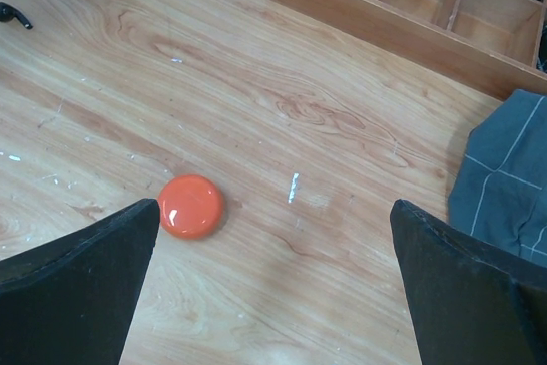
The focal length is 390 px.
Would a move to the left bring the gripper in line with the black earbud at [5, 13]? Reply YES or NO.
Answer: YES.
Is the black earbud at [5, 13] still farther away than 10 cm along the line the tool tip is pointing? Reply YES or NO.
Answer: YES.
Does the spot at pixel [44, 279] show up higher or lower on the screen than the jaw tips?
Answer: Lower.
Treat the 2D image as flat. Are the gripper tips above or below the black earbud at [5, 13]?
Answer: Below.
